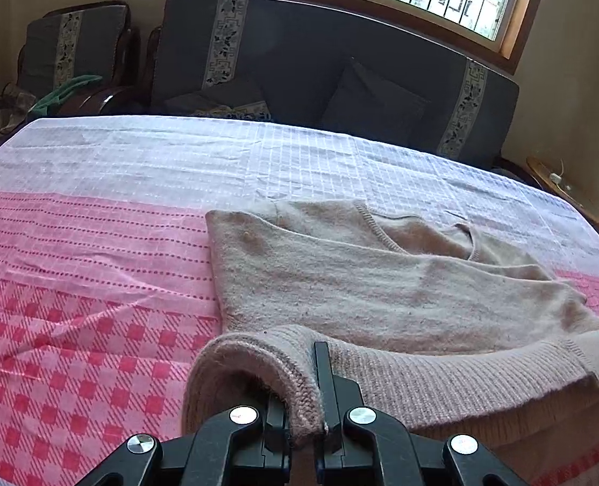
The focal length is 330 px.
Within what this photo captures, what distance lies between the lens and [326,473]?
2.52 inches

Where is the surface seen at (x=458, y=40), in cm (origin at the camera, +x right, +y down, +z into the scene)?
(74.9, -98.4, 123.1)

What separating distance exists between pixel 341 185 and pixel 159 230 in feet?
0.806

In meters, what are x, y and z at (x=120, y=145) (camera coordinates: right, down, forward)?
(-0.264, -0.149, 0.424)

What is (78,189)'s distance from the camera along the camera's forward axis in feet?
1.100

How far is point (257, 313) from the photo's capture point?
0.236 metres

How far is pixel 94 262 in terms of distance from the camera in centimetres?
26.1

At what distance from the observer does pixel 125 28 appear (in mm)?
1054

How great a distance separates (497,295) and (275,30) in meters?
1.223

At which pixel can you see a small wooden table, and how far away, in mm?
(567, 188), 1166 mm

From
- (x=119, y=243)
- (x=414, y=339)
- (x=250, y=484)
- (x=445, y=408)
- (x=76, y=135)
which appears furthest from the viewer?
(x=76, y=135)

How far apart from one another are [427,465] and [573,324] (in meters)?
0.382

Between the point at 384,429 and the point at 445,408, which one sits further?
the point at 445,408

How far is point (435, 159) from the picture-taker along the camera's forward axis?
1.969 ft

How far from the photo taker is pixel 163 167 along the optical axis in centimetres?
39.5

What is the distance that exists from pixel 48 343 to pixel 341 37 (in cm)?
131.9

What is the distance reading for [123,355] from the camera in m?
0.205

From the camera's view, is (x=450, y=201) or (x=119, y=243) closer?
(x=119, y=243)

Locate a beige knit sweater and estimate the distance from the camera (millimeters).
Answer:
(352,277), 283 millimeters
